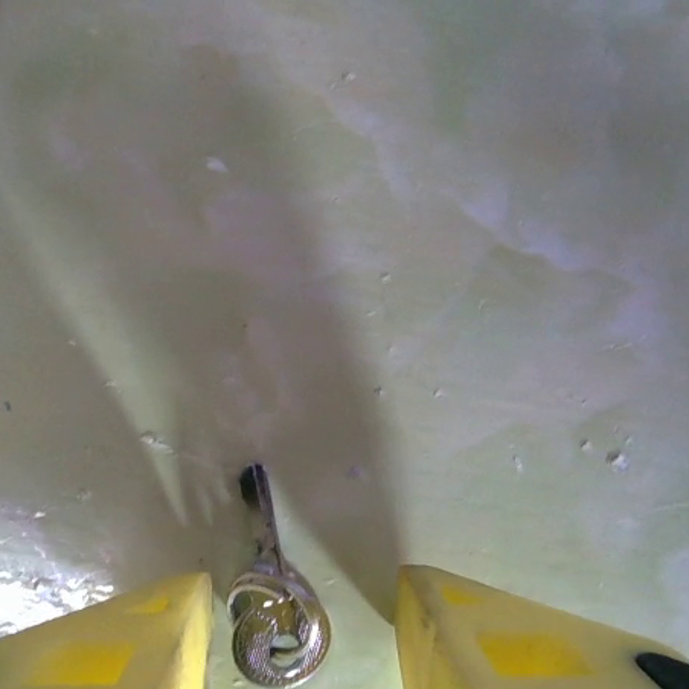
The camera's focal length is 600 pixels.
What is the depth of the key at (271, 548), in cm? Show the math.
Actual span ≈ 3.4 cm
Opposite edges: (263, 468), (286, 687)
Apparent span = √((286 − 263)² + (687 − 468)²) = 220 px
Depth = focal length × actual span / apparent span = 600 × 3.4 / 220 = 9.3 cm
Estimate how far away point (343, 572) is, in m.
0.096
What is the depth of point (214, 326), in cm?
9.8
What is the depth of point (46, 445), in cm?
9.8
